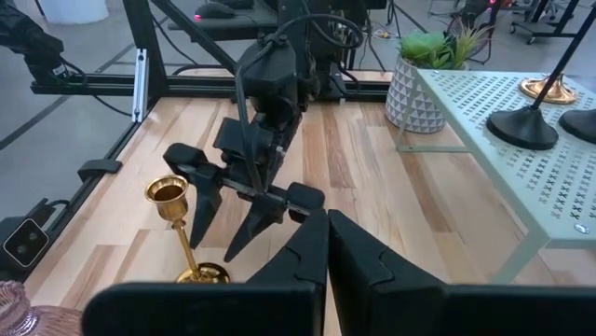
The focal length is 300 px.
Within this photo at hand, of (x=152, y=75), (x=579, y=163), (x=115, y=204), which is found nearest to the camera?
(x=579, y=163)

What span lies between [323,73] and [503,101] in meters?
0.366

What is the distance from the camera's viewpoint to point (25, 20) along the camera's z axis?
0.584 metres

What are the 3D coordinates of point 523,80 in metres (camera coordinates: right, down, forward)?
(0.325, -0.127, 0.433)

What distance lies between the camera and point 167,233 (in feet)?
1.295

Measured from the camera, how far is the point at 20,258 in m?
0.330

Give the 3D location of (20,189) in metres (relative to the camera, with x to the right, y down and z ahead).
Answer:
(-1.403, 0.099, 1.512)

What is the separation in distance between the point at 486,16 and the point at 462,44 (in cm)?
376.0

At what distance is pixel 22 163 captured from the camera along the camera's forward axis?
5.445ft

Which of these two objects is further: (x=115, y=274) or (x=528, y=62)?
(x=528, y=62)

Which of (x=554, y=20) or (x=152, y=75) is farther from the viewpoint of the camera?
(x=554, y=20)

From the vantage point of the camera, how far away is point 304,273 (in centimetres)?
6.1

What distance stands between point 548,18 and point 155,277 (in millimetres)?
5139

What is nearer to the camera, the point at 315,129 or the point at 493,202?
the point at 493,202

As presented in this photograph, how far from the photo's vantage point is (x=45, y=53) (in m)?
0.621

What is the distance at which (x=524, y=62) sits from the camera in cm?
317.5

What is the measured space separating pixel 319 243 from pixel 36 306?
0.323 meters

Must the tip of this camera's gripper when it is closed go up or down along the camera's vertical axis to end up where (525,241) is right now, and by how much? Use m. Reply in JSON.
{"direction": "down", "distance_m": 0.040}

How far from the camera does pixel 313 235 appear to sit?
81 millimetres

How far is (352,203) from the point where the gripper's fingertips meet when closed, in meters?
0.349

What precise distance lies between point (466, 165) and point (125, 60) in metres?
3.172

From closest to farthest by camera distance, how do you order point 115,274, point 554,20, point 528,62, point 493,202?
point 115,274 < point 493,202 < point 528,62 < point 554,20

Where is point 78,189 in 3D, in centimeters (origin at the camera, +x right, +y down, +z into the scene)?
(-32.7, 3.1, 44.6)

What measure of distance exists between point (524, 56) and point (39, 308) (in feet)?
14.077

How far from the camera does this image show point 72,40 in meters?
3.147

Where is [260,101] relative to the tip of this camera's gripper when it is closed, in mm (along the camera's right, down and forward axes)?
(-52, -93, 222)

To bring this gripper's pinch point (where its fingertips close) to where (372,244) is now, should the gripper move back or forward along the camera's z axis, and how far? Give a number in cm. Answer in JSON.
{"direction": "back", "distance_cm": 3.4}
